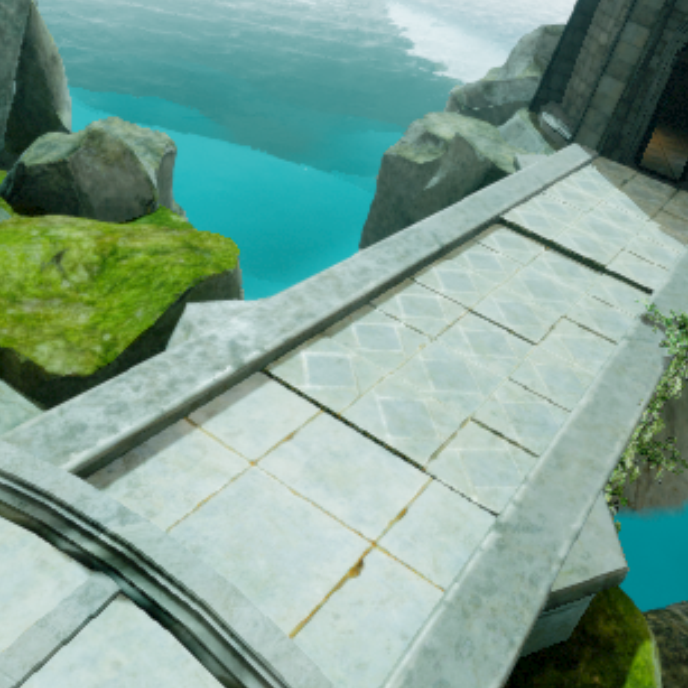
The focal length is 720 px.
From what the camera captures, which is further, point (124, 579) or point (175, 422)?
point (175, 422)

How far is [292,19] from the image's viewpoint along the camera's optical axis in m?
75.4

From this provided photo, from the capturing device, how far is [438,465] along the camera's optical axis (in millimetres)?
6891

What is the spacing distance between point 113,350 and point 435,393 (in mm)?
3518

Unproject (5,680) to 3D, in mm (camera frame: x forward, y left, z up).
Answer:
(4616, 1971, -1986)

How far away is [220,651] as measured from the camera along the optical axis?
16.1 feet

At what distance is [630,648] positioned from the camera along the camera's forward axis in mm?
6846

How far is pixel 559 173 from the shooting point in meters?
14.2

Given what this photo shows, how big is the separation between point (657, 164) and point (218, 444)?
1467 cm

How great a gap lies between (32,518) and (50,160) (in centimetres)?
637

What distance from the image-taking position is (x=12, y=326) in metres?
8.00

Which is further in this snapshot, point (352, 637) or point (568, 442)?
point (568, 442)

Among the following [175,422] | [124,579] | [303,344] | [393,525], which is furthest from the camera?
[303,344]

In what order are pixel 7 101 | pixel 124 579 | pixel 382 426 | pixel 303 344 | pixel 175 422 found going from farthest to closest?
pixel 7 101
pixel 303 344
pixel 382 426
pixel 175 422
pixel 124 579

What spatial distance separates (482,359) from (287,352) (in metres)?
2.37

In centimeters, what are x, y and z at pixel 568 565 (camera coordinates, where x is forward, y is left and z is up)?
(591, -190, -186)

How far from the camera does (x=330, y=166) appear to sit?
116 ft

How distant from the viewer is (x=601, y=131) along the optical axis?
1588 cm

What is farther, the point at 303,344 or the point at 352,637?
the point at 303,344

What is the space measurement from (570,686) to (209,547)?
11.4ft

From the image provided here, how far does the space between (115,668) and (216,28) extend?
77428mm

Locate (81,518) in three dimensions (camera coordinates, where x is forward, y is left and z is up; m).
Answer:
(5.49, 1.85, -1.25)

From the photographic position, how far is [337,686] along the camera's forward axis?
5008mm
